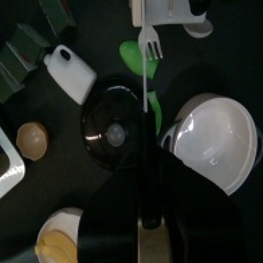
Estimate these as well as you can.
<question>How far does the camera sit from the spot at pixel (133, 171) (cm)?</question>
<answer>10.6</answer>
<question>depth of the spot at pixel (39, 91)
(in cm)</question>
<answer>31.6</answer>
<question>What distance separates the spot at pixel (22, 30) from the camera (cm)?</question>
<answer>25.9</answer>
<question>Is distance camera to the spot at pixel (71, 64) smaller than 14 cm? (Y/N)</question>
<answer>N</answer>
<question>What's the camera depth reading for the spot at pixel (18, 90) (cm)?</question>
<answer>28.7</answer>
